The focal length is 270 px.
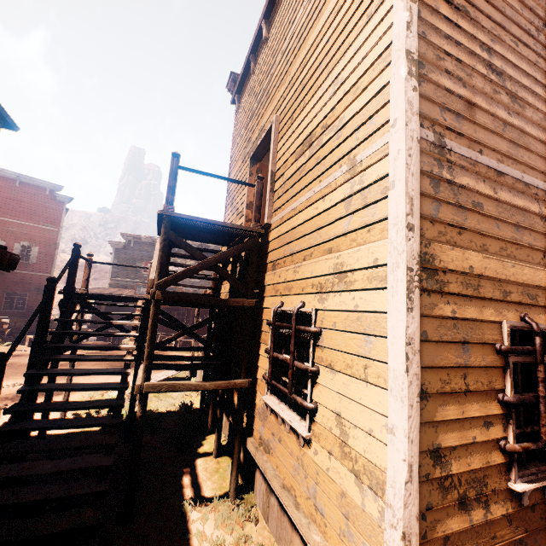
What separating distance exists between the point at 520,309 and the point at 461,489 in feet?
6.10

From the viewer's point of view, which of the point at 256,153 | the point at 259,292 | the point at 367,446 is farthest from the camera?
the point at 256,153

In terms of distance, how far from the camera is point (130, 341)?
18.9ft

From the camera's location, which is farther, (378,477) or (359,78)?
(359,78)

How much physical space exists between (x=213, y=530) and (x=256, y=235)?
4.76 meters

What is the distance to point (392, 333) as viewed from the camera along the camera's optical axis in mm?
2285

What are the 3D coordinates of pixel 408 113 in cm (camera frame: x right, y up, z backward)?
(122, 145, -247)

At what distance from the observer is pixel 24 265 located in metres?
22.3

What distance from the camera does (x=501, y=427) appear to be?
2.55 m

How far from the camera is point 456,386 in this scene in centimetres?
237

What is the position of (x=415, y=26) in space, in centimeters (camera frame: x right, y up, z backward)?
(137, 238, -264)

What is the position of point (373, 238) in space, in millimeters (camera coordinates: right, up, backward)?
(985, 340, -2684)

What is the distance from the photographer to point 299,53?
16.8 ft

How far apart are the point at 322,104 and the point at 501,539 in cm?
522

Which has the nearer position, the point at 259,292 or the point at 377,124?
the point at 377,124

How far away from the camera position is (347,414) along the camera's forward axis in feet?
8.83

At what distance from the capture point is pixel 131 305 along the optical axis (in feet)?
21.2

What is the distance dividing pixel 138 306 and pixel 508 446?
6.75 meters

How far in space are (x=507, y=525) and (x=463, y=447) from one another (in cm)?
90

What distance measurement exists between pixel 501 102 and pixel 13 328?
80.9ft

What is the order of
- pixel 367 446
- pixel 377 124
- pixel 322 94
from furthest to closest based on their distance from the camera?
pixel 322 94 > pixel 377 124 > pixel 367 446

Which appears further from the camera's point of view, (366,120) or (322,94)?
(322,94)

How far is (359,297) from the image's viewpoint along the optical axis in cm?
275
